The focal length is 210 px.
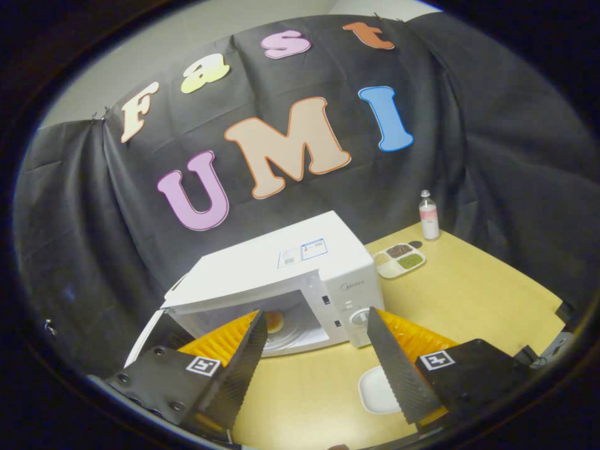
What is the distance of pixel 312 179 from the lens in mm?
700

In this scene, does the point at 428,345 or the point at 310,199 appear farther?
the point at 310,199

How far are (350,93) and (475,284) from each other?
84.1 cm

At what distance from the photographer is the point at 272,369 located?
34.8cm

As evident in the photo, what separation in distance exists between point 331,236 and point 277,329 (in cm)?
30.2

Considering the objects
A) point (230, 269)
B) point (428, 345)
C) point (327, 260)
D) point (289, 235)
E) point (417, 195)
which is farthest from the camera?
point (417, 195)

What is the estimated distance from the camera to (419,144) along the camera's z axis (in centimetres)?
66.9

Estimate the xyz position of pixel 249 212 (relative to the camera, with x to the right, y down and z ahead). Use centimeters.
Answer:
(-18.8, -5.2, 72.8)

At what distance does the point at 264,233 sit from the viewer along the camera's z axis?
753 mm

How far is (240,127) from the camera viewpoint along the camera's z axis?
2.050 feet

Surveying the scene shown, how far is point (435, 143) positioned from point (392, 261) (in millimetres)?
623

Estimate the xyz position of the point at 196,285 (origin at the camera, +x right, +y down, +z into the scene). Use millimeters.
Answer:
(-215, 138, 356)

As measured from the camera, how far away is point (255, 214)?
2.396ft

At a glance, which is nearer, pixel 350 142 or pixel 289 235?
pixel 289 235

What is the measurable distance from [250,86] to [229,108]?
0.131 m

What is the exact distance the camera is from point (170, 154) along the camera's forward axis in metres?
0.651

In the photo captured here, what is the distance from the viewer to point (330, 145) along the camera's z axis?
0.664 metres

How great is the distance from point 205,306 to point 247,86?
32.19 inches

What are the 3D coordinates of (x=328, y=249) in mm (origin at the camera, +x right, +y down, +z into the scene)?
(47, 47, 328)

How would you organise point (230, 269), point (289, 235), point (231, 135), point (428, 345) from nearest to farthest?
point (428, 345) < point (230, 269) < point (289, 235) < point (231, 135)

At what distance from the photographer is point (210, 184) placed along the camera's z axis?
27.20 inches

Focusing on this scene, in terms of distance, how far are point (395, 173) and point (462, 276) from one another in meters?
0.511
